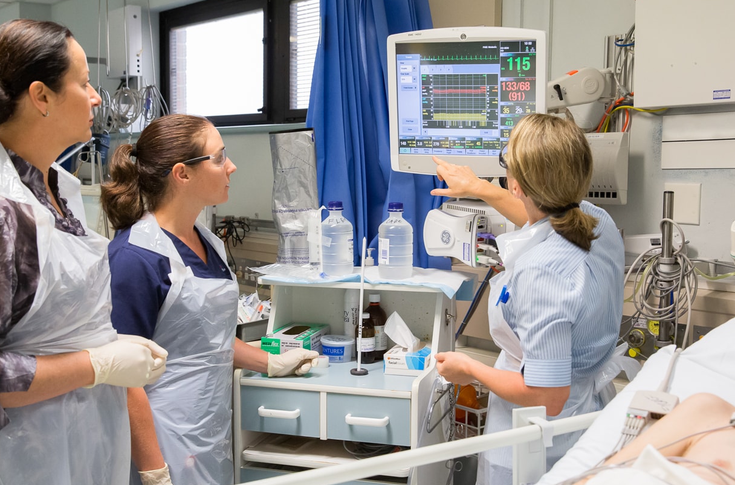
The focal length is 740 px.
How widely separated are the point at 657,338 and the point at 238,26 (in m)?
3.20

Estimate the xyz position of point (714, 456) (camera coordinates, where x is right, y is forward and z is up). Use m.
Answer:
(0.60, 1.31, -0.37)

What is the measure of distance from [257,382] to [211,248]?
15.9 inches

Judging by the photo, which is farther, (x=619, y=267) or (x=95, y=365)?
(x=619, y=267)

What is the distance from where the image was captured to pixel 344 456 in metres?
2.12

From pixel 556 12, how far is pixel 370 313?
131cm

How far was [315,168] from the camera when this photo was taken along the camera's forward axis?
2.55 meters

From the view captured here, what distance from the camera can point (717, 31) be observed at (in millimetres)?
2207

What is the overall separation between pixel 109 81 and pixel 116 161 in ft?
11.7

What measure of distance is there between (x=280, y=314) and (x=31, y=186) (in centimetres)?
113

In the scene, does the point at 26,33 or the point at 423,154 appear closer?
the point at 26,33

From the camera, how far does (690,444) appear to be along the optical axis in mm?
1383

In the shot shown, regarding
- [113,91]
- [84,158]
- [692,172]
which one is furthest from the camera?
[113,91]

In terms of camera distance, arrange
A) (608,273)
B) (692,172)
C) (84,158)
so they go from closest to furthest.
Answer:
(608,273)
(692,172)
(84,158)

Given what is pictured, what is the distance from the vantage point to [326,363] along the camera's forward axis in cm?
221

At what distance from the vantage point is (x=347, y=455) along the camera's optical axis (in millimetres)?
2124

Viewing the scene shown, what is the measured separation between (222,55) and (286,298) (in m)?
2.65

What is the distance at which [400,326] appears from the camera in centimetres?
223

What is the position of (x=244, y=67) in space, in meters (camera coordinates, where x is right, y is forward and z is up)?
(-0.74, 4.41, 1.04)

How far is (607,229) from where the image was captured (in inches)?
69.0

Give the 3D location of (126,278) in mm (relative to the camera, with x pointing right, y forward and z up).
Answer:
(-550, 1659, -81)

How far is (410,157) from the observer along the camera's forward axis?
240cm
